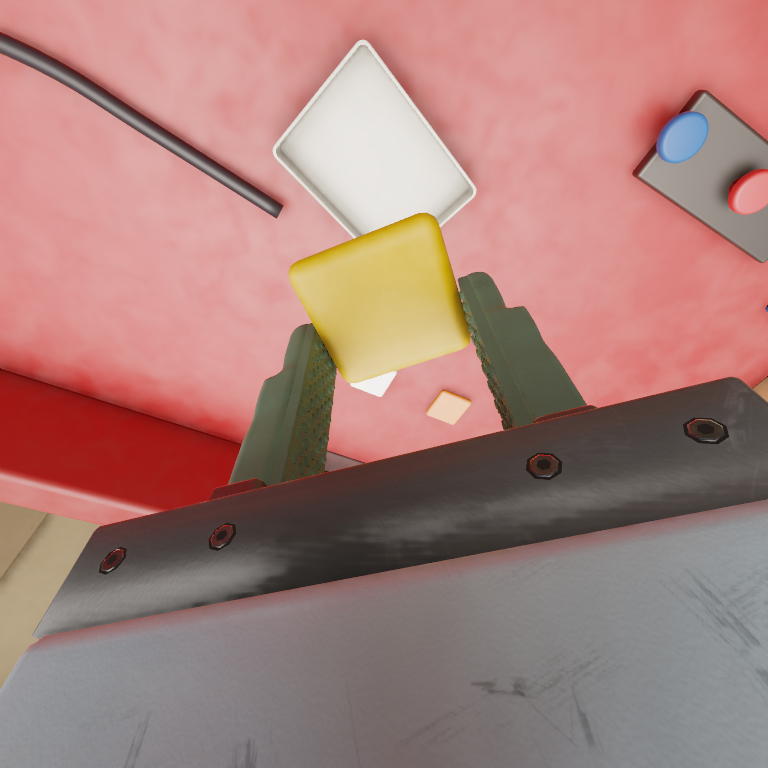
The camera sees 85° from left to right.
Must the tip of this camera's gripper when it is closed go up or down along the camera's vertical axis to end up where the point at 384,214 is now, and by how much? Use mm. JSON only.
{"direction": "up", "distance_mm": 156}

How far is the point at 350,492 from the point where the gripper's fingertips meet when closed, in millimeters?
94

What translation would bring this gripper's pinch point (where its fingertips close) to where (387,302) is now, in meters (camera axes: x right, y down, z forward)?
(-0.002, -0.004, -0.016)

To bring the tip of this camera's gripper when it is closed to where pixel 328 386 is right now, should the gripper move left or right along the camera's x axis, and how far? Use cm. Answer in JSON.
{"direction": "left", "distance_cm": 2.2}

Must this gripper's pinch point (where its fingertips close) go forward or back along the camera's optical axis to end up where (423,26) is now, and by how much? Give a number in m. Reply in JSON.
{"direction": "forward", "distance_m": 0.199}

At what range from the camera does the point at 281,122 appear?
390 mm

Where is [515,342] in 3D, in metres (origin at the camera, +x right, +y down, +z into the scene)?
(0.032, -0.010, 0.102)

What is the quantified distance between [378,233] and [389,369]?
0.158 feet

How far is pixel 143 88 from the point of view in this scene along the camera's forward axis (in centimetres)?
37.2

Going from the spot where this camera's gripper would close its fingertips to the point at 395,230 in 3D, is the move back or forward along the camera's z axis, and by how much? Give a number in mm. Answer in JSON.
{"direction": "back", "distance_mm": 28}

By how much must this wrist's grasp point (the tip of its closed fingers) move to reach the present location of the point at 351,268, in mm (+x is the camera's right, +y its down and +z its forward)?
(-13, -13, -23)

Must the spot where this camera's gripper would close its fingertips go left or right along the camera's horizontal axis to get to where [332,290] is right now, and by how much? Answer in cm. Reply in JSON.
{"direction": "left", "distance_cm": 2.0}

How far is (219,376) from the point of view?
1.852 feet

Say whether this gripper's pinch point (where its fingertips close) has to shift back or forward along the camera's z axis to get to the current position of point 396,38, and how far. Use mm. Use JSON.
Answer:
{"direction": "forward", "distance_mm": 203}

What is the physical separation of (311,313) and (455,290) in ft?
0.16

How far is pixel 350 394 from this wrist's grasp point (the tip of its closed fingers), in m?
0.44

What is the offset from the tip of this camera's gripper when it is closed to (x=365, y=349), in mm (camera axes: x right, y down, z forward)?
(-10, 10, -5)

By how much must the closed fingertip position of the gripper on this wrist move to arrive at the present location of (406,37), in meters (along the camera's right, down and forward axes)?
(0.016, -0.271, 0.203)

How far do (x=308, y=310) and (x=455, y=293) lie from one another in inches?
1.90

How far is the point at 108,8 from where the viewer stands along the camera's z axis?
34.0 cm
